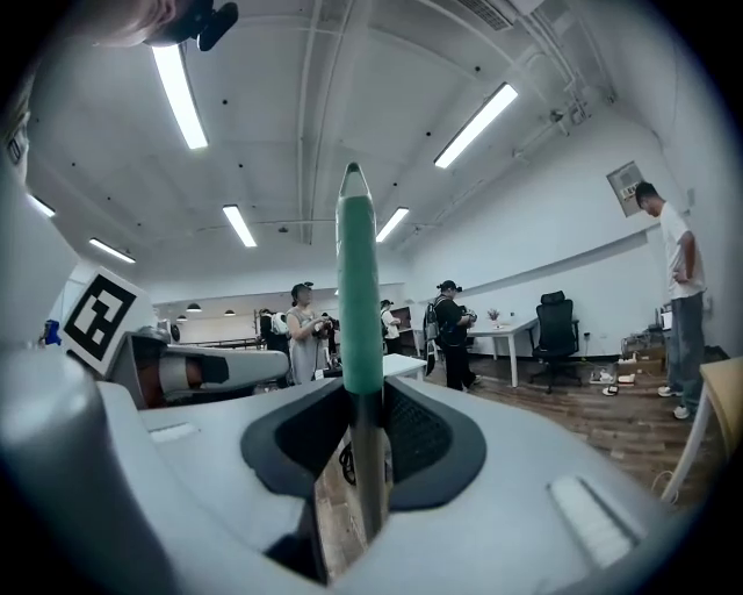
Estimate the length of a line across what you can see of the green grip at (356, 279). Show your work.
Physical size ≈ 2.2 cm
Edge pixels: (338, 280), (378, 278)
Apparent size = sqrt((378 - 338)^2 + (280 - 278)^2) = 40 px
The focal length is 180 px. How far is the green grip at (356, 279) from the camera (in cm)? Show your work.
Depth = focal length * physical size / apparent size = 180 * 2.2 / 40 = 9.9 cm
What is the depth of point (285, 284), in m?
4.174
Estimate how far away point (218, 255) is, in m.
3.592
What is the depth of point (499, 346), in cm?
283.6
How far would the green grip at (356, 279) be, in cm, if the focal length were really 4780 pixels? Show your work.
Depth = focal length * physical size / apparent size = 4780 * 2.2 / 40 = 262.9 cm
